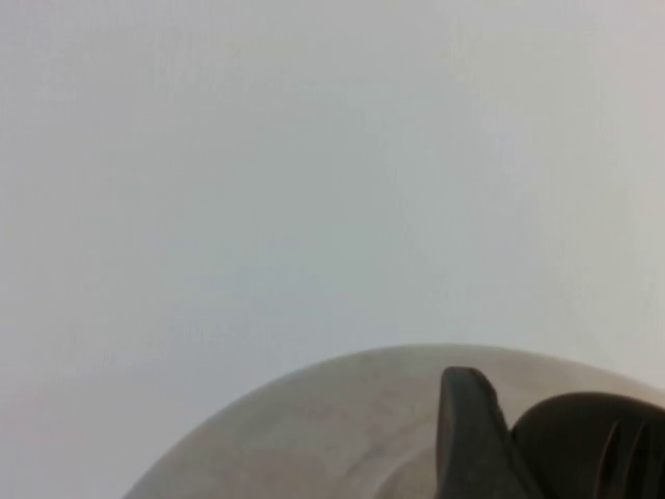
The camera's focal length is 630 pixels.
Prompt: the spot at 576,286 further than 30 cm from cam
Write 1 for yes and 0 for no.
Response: 1

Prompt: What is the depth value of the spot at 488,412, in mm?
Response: Roughly 93 mm.

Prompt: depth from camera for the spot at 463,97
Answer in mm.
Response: Roughly 304 mm.

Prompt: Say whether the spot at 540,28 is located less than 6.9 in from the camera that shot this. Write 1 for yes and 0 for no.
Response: 0

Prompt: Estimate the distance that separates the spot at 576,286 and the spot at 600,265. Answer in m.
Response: Roughly 0.022 m.

